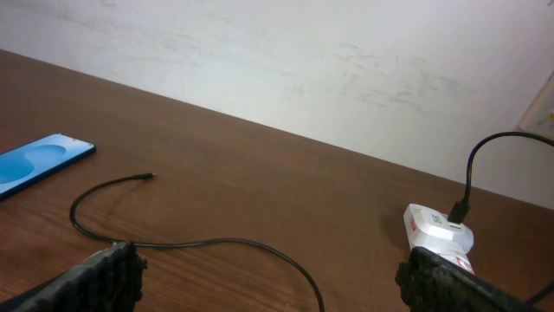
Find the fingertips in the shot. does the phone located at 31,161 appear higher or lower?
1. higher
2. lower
1
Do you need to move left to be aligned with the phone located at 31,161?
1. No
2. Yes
2
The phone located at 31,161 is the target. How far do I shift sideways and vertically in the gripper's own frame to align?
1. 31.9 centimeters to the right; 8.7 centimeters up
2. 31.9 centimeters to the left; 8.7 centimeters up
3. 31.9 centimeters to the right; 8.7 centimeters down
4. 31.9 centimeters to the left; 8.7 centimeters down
4
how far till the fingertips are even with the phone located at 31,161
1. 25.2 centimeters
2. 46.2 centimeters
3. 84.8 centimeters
1
